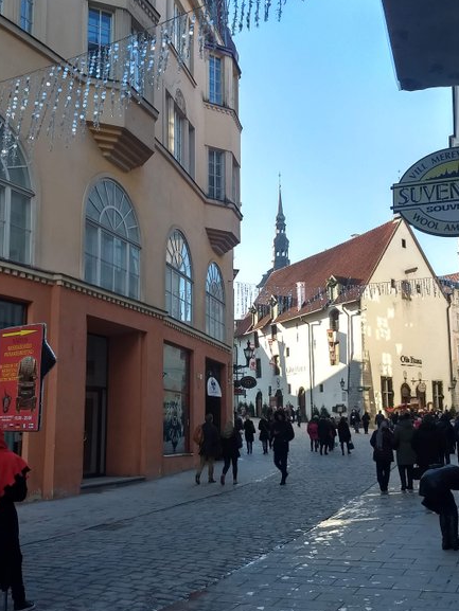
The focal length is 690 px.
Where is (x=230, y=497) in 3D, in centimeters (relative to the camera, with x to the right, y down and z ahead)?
(2, 415, 1476)

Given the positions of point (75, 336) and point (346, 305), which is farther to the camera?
point (346, 305)

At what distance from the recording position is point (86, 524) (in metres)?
11.1

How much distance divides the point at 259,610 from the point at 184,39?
35.4 ft

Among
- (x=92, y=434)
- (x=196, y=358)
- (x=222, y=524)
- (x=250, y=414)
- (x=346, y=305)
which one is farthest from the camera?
(x=250, y=414)

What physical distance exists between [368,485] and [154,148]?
10258mm

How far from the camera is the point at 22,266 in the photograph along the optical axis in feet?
46.1

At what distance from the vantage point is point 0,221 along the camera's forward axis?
13.9m

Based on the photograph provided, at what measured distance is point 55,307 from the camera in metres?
15.0

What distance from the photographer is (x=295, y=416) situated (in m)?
57.1

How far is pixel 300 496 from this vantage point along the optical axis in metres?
14.7

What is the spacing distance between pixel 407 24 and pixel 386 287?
173 feet

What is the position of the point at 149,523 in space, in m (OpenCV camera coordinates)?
(-1.31, 3.61, 11.22)

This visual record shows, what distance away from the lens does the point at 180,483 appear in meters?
17.8

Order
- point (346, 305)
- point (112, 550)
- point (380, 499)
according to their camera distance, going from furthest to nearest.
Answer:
point (346, 305) > point (380, 499) > point (112, 550)

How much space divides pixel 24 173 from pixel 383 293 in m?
45.3

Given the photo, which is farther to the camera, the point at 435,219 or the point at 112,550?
the point at 112,550

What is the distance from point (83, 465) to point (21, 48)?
9.77 metres

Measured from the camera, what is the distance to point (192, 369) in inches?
911

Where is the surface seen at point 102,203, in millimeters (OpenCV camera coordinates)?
(-3210, -2556, 17467)

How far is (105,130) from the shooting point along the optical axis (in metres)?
16.9

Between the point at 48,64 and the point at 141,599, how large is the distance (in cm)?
1275

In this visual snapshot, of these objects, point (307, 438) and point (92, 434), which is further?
point (307, 438)
